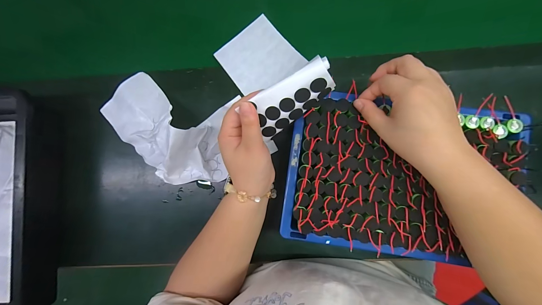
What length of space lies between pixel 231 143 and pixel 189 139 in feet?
0.390

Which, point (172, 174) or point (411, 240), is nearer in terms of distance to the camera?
point (411, 240)

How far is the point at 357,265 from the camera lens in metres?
0.354

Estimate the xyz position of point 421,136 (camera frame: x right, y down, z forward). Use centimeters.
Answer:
(15.2, -1.6, 23.6)

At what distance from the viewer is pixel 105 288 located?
1318mm

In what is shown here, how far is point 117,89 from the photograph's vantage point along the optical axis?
15.86 inches

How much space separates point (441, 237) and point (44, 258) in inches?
22.72

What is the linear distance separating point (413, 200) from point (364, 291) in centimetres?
12.6

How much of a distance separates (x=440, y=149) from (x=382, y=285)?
6.56 inches

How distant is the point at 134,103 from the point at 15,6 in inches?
30.33

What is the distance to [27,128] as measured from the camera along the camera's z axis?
13.73 inches

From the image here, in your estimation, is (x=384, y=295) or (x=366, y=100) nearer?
(x=384, y=295)

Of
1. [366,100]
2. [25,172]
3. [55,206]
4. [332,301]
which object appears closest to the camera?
[332,301]

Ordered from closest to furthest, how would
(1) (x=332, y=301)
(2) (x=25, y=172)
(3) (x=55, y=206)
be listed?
(1) (x=332, y=301) → (2) (x=25, y=172) → (3) (x=55, y=206)

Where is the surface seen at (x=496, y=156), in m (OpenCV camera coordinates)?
(0.283, 0.005, 0.292)

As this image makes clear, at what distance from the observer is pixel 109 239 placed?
40.3 cm

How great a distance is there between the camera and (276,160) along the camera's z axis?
15.27 inches

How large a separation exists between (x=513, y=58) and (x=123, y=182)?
0.675 meters

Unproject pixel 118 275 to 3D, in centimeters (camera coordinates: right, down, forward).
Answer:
(-88.5, 71.6, 135.6)

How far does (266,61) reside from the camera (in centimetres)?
39.3

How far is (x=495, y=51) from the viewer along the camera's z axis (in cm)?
37.0

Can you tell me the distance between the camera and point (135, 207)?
1.307 ft

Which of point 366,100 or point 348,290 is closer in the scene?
point 348,290
